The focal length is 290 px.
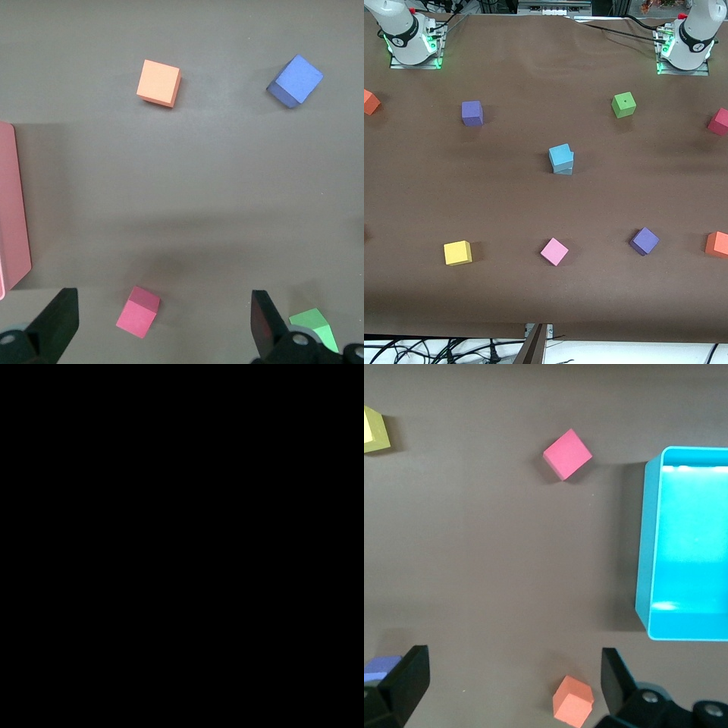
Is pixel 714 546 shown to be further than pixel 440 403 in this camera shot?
Yes

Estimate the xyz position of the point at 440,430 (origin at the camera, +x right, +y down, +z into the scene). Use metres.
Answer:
(-0.199, -0.217, 0.543)

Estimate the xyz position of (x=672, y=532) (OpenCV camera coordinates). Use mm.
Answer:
(247, -26, 581)

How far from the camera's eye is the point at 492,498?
22.25 inches

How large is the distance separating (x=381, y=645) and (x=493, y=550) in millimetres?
319

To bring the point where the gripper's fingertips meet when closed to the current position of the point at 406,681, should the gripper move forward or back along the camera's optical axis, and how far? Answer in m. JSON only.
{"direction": "back", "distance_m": 0.042}

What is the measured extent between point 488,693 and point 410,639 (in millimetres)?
203

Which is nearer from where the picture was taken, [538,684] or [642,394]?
[642,394]

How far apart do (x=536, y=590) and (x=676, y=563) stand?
0.938 feet

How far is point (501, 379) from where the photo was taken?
0.533 m

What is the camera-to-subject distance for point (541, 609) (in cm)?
60.3

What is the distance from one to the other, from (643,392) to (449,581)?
51.8 cm

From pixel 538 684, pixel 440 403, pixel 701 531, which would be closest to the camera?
pixel 440 403

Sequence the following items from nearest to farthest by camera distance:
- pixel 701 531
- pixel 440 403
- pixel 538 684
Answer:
pixel 440 403 → pixel 701 531 → pixel 538 684

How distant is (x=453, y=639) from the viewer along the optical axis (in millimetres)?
610

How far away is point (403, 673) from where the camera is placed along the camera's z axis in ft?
0.393

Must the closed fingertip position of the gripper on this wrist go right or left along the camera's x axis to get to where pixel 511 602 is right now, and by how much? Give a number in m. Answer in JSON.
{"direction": "left", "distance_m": 0.054}

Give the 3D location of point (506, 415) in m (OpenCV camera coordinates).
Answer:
(-0.074, -0.243, 0.542)

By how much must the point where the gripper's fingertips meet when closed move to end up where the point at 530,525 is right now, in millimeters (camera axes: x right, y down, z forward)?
(-15, -101, 412)

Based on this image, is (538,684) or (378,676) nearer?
(378,676)

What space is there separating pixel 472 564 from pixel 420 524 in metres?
0.129

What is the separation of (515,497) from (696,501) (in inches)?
13.79

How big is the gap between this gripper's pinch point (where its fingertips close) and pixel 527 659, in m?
0.492

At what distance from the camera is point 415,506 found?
0.564 m

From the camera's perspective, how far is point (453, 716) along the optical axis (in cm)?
63.8

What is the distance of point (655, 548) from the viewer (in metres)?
0.490

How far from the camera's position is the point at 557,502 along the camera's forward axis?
0.570 metres
